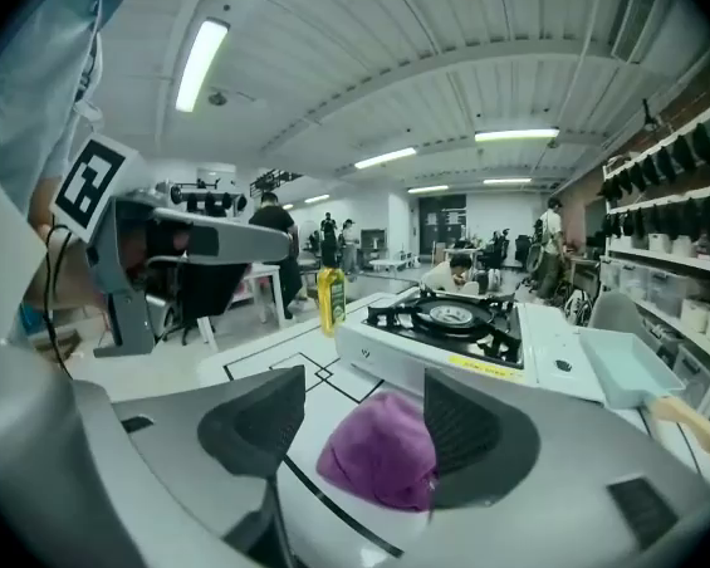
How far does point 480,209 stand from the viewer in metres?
4.58

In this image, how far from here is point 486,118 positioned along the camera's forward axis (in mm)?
1946

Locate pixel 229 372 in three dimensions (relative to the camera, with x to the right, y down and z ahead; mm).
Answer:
(-222, 158, 285)

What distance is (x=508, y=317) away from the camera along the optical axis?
0.875 ft

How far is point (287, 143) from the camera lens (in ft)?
8.76

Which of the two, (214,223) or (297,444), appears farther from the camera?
(297,444)

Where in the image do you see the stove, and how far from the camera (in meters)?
(450, 328), 0.236 meters

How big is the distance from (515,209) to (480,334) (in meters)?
6.17

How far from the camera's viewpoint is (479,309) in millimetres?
295

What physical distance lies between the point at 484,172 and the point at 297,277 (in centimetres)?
521.5

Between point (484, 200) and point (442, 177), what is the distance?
1.39 metres

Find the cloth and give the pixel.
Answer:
(385,453)

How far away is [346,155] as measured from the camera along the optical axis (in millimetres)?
3699

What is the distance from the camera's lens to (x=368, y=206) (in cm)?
501.7

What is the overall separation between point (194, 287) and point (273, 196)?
2.18 m

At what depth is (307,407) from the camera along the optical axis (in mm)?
229

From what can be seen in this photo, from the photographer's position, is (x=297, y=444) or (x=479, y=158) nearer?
(x=297, y=444)

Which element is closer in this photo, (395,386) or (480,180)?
(395,386)

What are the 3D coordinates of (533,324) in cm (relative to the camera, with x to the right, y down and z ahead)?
(27.4, 6.7, 22.3)
